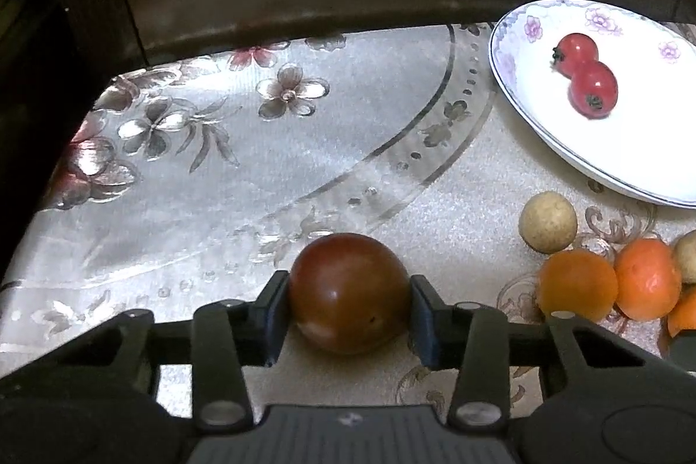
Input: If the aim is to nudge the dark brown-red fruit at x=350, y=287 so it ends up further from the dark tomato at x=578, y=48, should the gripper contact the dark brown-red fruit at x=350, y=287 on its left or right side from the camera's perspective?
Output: Right
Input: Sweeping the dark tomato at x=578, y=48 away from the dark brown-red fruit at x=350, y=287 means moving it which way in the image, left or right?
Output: Right
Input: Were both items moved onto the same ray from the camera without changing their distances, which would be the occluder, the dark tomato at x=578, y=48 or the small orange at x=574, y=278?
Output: The small orange
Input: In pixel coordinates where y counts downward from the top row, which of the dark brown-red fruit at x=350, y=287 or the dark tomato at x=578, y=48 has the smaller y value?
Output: The dark tomato
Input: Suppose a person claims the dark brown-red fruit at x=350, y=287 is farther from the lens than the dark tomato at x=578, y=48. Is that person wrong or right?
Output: Wrong
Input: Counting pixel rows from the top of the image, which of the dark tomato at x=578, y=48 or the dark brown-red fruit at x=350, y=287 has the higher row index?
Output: The dark brown-red fruit
